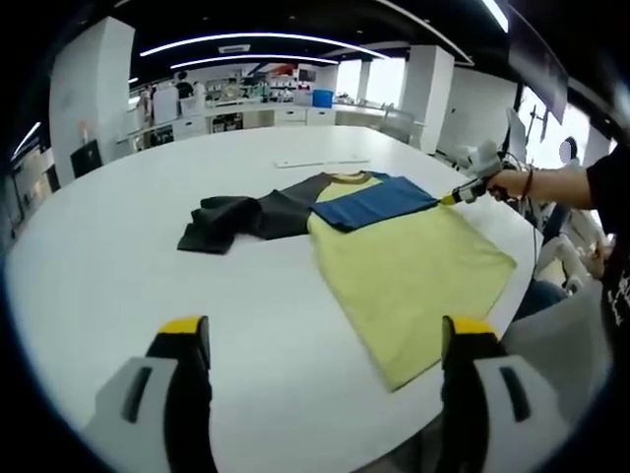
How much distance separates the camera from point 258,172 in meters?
0.482

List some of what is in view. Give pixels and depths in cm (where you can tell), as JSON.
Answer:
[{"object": "yellow T-shirt", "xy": [404, 271], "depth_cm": 26.7}, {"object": "person", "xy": [615, 197]}, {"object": "white round table", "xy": [97, 256]}, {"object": "thin white strip", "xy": [320, 164], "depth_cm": 55.9}]

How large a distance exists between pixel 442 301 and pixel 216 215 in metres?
0.334

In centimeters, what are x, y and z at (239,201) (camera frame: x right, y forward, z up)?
(-12.5, 28.9, 4.4)

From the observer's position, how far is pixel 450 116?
3.881 m

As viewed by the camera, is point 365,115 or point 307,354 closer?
point 307,354

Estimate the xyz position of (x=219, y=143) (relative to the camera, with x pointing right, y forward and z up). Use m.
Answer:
(-0.421, 0.705, 0.353)

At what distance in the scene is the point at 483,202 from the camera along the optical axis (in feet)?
1.698

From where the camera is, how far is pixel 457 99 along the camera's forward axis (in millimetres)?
3528

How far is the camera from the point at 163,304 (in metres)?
0.184

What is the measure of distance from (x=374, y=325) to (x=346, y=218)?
0.186m

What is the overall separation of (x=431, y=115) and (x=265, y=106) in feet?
11.411

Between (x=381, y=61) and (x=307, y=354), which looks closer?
(x=307, y=354)

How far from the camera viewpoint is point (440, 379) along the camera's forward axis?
0.148 m

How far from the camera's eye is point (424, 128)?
366.9 cm

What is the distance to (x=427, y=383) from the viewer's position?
0.479 ft

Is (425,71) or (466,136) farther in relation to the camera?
(466,136)

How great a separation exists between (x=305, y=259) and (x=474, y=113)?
5.353 m
